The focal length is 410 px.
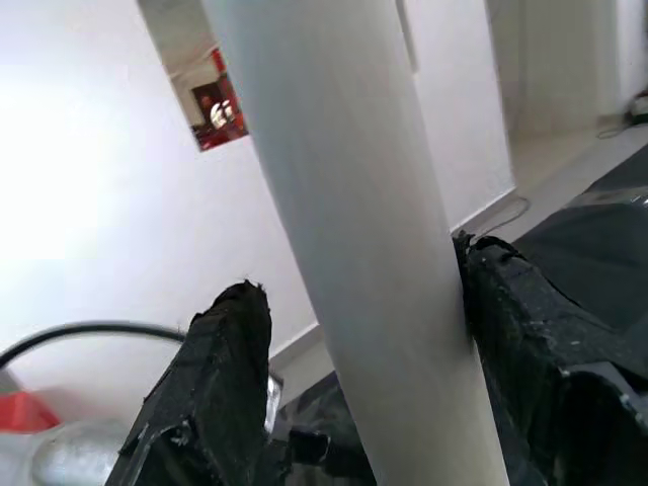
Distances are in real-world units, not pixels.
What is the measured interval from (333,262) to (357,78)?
3.2 cm

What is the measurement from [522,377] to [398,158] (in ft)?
0.141

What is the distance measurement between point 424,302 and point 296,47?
0.164 ft

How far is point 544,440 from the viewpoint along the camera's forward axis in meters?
0.067

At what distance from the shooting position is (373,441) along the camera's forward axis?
0.297ft

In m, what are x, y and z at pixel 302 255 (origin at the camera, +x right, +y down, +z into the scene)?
(-0.004, 0.003, 0.079)

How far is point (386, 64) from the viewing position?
0.214ft

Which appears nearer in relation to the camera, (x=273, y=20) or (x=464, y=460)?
(x=273, y=20)

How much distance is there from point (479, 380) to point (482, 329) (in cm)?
1.7

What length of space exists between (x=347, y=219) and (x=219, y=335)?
32 millimetres

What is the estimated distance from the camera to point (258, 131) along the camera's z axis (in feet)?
0.235

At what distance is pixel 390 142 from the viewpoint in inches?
2.74

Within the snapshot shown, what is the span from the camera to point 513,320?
71mm

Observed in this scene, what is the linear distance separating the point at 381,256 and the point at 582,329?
3.3cm

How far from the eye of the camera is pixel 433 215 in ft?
0.253

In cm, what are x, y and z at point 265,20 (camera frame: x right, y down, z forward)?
(-0.9, -3.4, 6.3)

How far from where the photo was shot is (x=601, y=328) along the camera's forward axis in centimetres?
5.9

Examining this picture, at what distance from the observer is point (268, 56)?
6.4 centimetres

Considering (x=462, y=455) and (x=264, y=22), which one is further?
(x=462, y=455)

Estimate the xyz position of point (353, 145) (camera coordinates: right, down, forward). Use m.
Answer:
(0.005, -0.016, 0.069)
